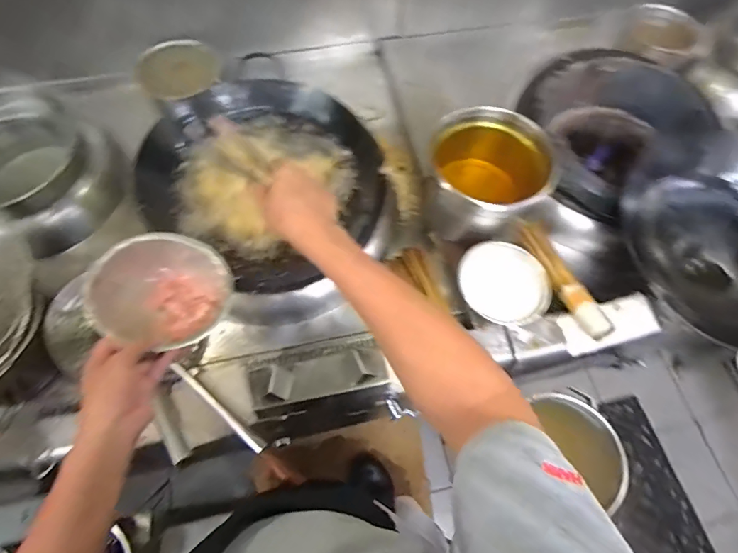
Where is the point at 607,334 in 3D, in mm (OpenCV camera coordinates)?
(450, 109, 825)

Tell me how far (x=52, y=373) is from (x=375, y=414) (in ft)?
2.27

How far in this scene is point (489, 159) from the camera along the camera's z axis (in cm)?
87.9

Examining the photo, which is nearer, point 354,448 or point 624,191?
point 624,191

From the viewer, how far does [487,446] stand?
320 millimetres

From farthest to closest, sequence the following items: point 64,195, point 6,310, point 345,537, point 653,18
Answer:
point 653,18, point 64,195, point 6,310, point 345,537

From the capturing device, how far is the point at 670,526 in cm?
135.3

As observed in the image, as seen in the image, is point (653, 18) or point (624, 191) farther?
point (653, 18)

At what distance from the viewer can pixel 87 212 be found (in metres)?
1.01

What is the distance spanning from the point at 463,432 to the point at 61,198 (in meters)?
0.97

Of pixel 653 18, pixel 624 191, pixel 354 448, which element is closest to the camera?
pixel 624 191

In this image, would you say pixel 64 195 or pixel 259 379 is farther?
pixel 64 195

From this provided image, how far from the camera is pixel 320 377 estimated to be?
80.4 centimetres

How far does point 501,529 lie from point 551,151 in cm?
69.4

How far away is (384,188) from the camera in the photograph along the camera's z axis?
2.998ft

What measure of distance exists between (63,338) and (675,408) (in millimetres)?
1769

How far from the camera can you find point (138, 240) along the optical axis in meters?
0.60

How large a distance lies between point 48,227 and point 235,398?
57.0cm

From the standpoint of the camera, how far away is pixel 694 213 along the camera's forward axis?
35.38 inches

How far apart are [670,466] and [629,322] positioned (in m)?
0.97

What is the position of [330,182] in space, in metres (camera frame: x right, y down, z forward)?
(-0.074, -0.181, 0.853)

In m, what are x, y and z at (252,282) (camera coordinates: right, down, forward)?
(-0.214, 0.011, 0.817)

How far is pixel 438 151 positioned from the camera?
840 mm
